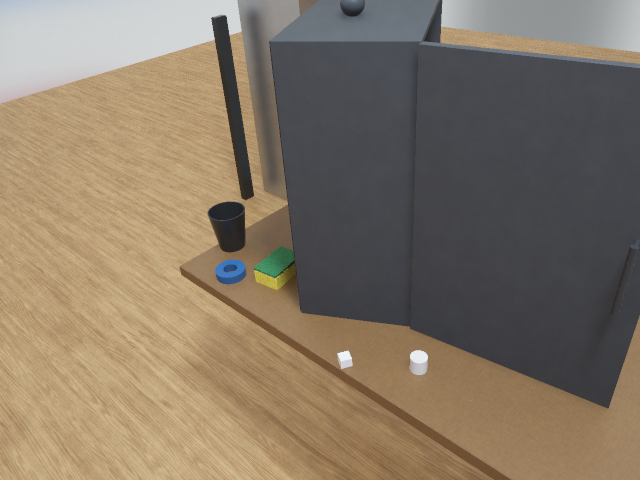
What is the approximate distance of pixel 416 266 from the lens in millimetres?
1007

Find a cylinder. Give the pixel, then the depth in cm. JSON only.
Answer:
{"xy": [418, 362], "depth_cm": 98.8}

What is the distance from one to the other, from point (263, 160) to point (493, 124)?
7.398 feet

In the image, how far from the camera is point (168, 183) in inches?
127.89

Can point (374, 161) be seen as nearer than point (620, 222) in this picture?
No

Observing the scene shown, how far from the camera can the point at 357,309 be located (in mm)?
1119

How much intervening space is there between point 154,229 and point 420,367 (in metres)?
2.123

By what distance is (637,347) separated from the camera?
102.1 centimetres

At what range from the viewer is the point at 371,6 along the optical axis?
1018 mm

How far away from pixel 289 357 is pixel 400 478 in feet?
1.984

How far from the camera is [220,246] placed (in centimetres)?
137.3

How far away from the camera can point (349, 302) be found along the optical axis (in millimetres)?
1114

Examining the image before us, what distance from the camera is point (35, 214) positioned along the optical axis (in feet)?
10.002

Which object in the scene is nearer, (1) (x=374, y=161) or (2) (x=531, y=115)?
(2) (x=531, y=115)

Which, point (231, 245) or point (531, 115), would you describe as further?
point (231, 245)

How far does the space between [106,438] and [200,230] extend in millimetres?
1223

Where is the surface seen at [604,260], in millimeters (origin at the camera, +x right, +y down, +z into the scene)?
(404, 29, 789)

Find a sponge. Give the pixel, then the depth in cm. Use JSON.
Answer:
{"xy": [276, 268], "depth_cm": 123.3}

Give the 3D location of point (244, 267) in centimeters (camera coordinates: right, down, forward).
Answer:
(-17.4, 6.3, 128.1)
